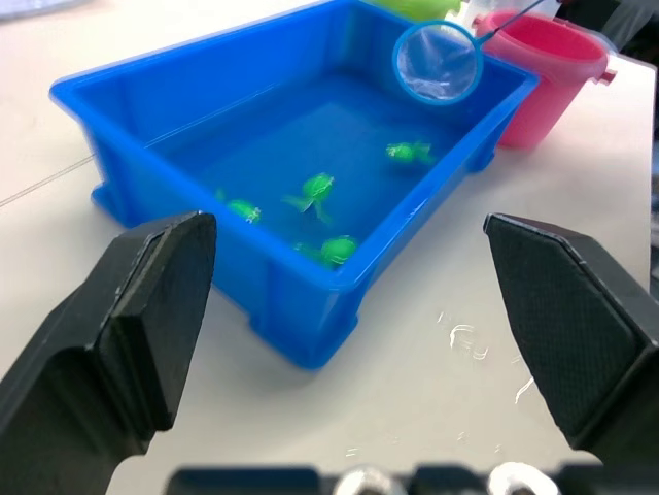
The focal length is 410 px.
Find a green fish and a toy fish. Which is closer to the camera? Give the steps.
Green fish: at (404, 152), depth ~ 33.4 cm
Toy fish: at (316, 188), depth ~ 28.1 cm
Comparison: 28.1 < 33.4
Answer: toy fish
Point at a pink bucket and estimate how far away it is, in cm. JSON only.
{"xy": [566, 62], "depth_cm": 32.8}
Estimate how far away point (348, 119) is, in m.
0.367
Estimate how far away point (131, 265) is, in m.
0.065
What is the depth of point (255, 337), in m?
0.225
